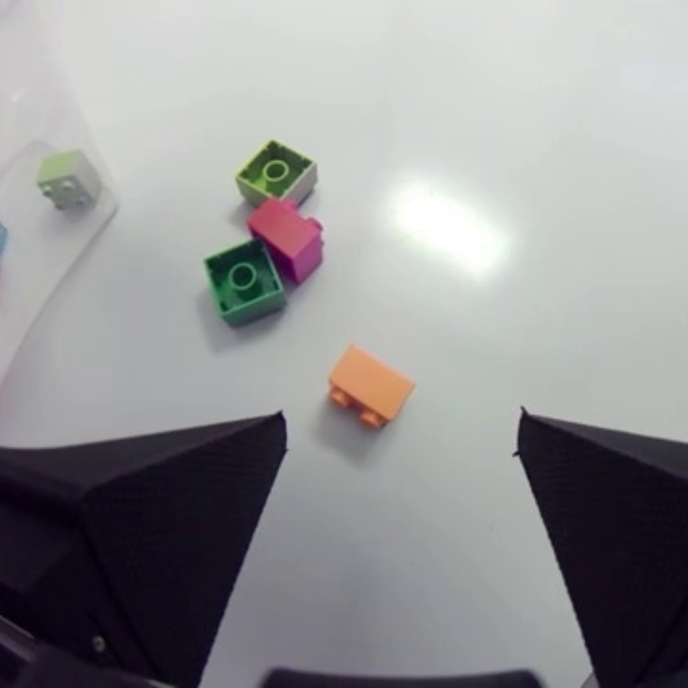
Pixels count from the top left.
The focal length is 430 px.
gripper aperture needed for the small orange brick? [m] Answer: Approximately 0.031 m
What depth does the camera see the small orange brick at? [m] Answer: Approximately 0.175 m
